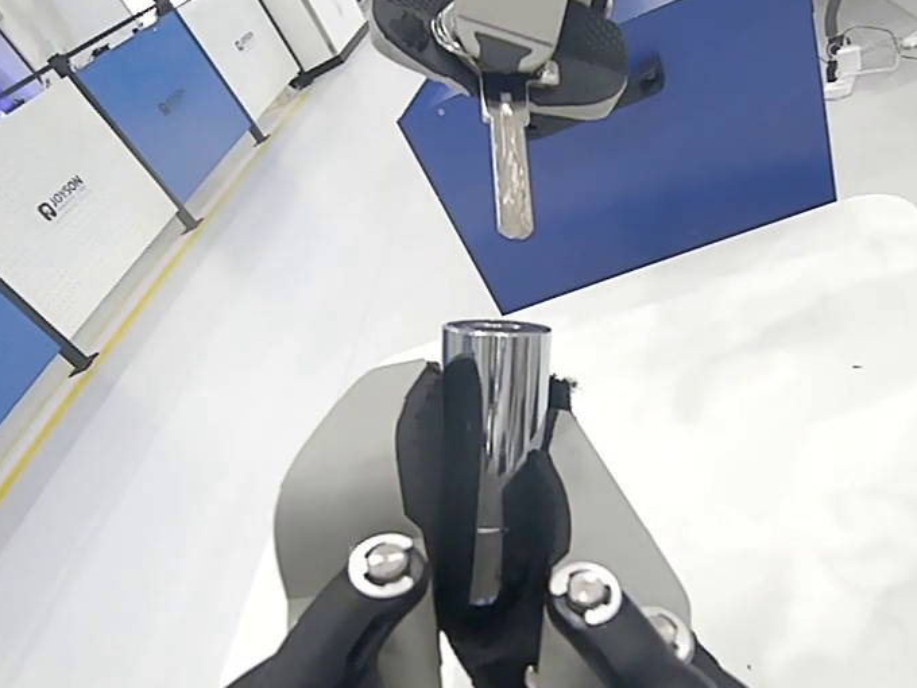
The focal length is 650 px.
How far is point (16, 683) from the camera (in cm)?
170.9
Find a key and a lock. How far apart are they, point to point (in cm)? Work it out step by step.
Key: at (506, 172), depth ≈ 12.9 cm
Lock: at (499, 408), depth ≈ 10.9 cm
Offset in the image plane ≈ 4.8 cm
Depth offset = 12.9 - 10.9 = 2.0 cm
Total distance = √(offset in the image plane² + depth offset²) = √(4.8² + 2.0²) = 5.2 cm
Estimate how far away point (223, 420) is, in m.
2.208
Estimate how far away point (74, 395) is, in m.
3.060
